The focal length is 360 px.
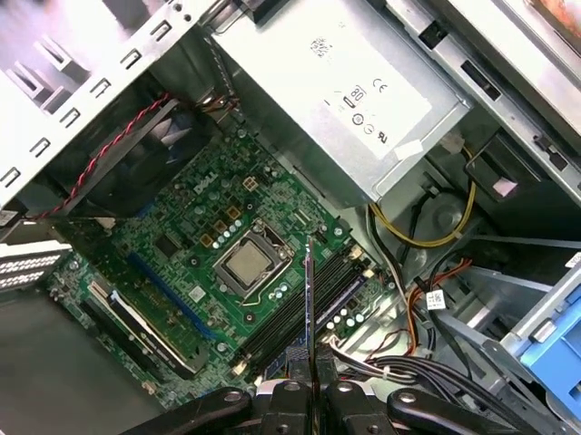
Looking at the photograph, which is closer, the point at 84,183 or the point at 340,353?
the point at 84,183

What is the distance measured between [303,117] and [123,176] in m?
0.124

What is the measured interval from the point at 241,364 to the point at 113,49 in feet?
1.074

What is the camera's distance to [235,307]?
1.124ft

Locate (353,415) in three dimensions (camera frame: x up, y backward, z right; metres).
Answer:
(-0.052, -0.095, 0.017)

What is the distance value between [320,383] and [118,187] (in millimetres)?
191

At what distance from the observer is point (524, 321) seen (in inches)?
7.80

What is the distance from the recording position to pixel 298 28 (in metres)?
0.203

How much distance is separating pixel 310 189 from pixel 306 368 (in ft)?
0.761

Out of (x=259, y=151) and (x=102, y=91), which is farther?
(x=259, y=151)

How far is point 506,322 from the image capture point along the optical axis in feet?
1.110

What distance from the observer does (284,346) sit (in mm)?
337

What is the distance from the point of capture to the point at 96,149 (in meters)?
0.199

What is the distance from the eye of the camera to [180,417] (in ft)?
0.308

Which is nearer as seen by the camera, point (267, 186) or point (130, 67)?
point (130, 67)

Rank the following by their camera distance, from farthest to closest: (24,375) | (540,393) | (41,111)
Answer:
(41,111) > (24,375) > (540,393)

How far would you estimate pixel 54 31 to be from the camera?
1.121 ft

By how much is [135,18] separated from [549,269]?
0.410 m

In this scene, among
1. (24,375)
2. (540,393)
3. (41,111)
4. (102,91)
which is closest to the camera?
(102,91)

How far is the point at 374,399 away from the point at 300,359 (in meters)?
0.040

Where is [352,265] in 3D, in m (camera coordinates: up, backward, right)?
(-0.041, -0.341, 0.060)

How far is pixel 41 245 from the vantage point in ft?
0.932

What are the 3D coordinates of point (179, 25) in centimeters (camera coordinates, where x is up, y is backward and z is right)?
(10.4, -18.9, -5.8)
